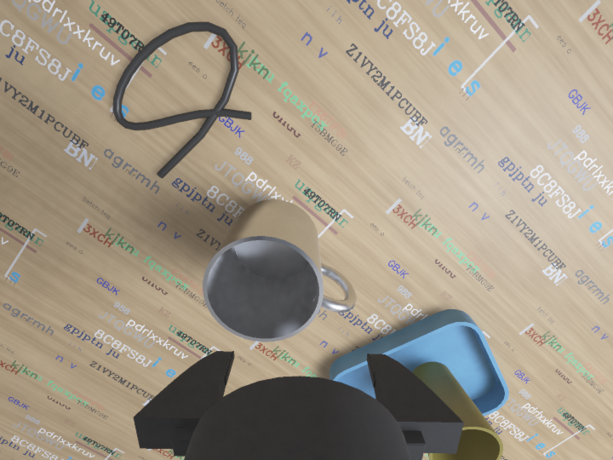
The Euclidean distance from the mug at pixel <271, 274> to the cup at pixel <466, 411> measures 22.1 cm.
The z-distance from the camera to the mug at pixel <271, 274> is 33.0 cm.
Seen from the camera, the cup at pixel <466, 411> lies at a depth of 29.9 cm.
